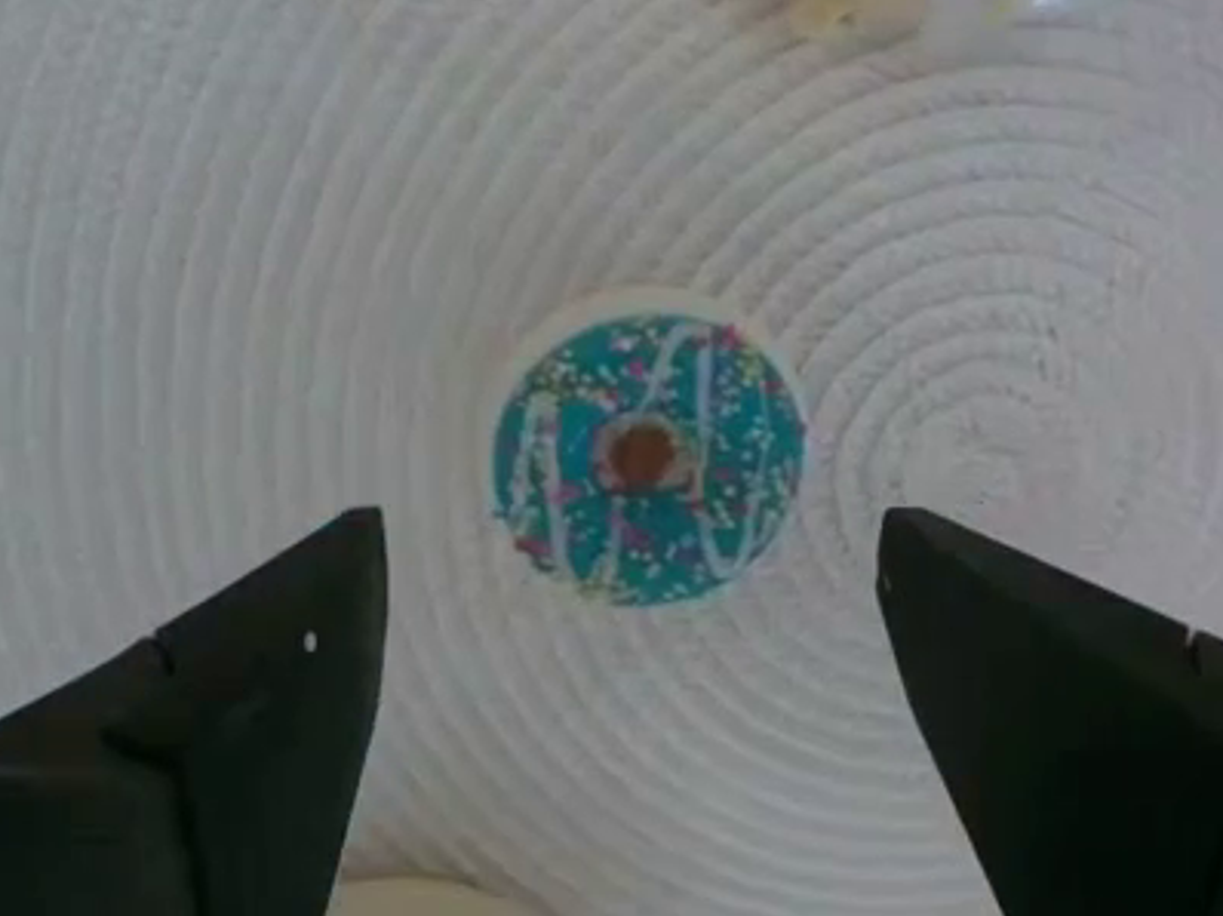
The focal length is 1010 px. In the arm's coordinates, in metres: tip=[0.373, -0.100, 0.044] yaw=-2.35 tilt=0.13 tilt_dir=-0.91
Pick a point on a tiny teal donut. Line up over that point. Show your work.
Tiny teal donut: pixel (643, 459)
Where the gripper would land: (605, 424)
Offset right in the image: about 0.006 m
Offset up in the image: about -0.006 m
Image right, in the arm's axes = (cos(yaw), sin(yaw)) = (cos(-2.35), sin(-2.35)) = (-0.703, -0.711)
Image up, in the arm's axes = (-sin(yaw), cos(yaw)) = (0.711, -0.703)
Move = offset right * image right + offset up * image up = 0.006 * (-0.703, -0.711) + (-0.006) * (0.711, -0.703) = (-0.008, 0.000) m
Target = tip + move = (0.373, -0.100) + (-0.008, 0.000) = (0.365, -0.100) m
Length of the move = sqrt((-0.008)^2 + 0.000^2) = 0.008 m
Lined up already (within 0.02 m)? 0.008 < 0.02, so yes
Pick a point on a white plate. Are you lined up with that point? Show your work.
White plate: pixel (109, 278)
Where the gripper would land: (605, 424)
Offset right in the image: about -0.076 m
Offset up in the image: about 0.024 m
Image right, in the arm's axes = (cos(yaw), sin(yaw)) = (cos(-2.35), sin(-2.35)) = (-0.703, -0.711)
Image up, in the arm's axes = (-sin(yaw), cos(yaw)) = (0.711, -0.703)
Move = offset right * image right + offset up * image up = -0.076 * (-0.703, -0.711) + 0.024 * (0.711, -0.703) = (0.070, 0.037) m
Target = tip + move = (0.373, -0.100) + (0.070, 0.037) = (0.443, -0.063) m
Length of the move = sqrt(0.070^2 + 0.037^2) = 0.079 m
Lined up (within 0.02 m)? 0.079 >= 0.02, so no
